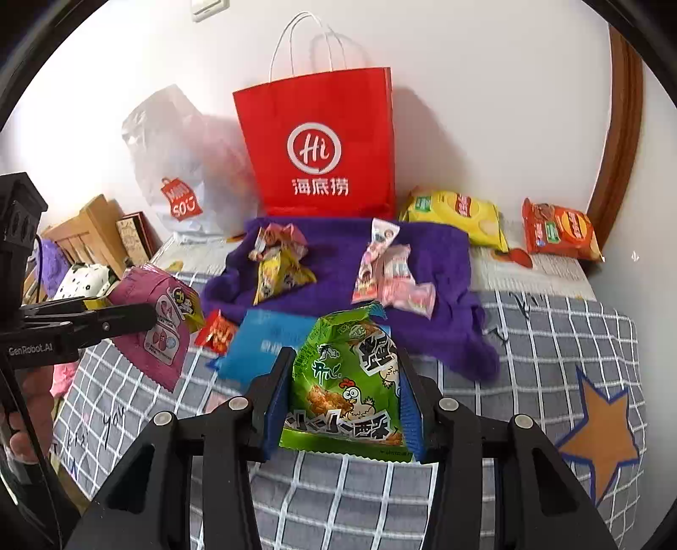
[request] Need depth of the surface at (294, 119) from the camera. Report lengths in cm. Leave out the unit.
[reply] 31.1
[request] Need depth of the surface at (165, 100) from the camera. Report lengths in cm. Leave out the unit.
[reply] 26.0
[request] Need depth of the surface at (240, 118) from the camera. Report lengths in cm. Leave out the unit.
[reply] 31.6
[request] Need depth of the surface at (368, 268) from the camera. Report lengths in cm. Leave out the unit.
[reply] 32.5
[request] Need depth of the surface at (163, 420) from the camera. Report lengths in cm. Leave out the unit.
[reply] 6.0
[request] Need depth of the surface at (453, 255) from the camera. Report lengths in cm. Leave out the unit.
[reply] 33.8
[request] What's the distance from my viewpoint to the surface at (248, 222)? Report lengths in cm. Leave out the unit.
[reply] 43.7
